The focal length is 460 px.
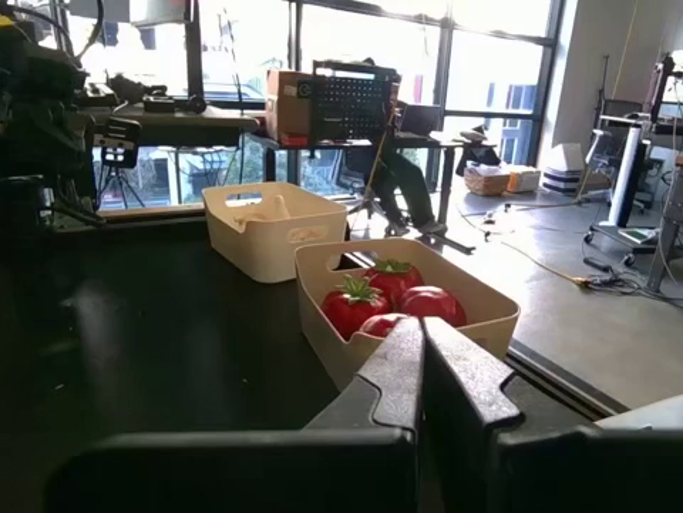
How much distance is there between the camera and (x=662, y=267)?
8.828 ft

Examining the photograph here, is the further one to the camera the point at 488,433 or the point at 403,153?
the point at 403,153

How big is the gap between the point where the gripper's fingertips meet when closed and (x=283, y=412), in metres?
0.27

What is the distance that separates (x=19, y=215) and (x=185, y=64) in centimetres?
92.7

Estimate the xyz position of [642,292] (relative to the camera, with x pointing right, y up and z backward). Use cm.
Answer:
(185.4, -22.3, -267.5)

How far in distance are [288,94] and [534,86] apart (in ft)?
12.77

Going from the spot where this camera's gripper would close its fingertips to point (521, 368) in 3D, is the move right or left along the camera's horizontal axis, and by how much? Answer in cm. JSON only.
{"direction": "right", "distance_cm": 12.7}

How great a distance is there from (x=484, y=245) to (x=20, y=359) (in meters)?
3.35

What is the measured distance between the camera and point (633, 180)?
355.5 cm

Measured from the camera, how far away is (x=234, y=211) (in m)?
0.71

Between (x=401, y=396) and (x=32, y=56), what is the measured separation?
578 mm

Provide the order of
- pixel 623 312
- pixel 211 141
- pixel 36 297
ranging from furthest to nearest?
pixel 623 312, pixel 211 141, pixel 36 297

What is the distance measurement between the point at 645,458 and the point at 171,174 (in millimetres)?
3492

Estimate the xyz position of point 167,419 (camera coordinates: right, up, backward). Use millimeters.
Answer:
(-124, -117, -343)

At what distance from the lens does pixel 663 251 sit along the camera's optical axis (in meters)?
2.67

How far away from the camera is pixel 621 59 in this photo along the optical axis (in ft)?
16.04

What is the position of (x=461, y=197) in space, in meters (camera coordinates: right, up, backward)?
(1.273, 0.622, -4.781)

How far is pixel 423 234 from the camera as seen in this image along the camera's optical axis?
11.724ft

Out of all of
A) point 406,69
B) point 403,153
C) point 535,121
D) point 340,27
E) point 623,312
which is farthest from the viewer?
point 535,121

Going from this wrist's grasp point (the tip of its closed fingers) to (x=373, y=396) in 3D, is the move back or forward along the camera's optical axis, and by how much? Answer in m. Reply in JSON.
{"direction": "back", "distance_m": 0.041}

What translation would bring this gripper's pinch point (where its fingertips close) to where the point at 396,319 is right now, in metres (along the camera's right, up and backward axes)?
(0.021, -0.029, -0.240)

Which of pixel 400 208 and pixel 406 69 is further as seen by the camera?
pixel 406 69

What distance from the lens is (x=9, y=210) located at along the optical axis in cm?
63.1

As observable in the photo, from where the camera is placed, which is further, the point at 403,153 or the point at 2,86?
the point at 403,153

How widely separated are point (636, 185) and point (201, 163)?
3.42 metres

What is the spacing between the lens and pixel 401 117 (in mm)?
2943

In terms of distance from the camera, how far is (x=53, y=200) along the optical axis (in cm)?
73.8
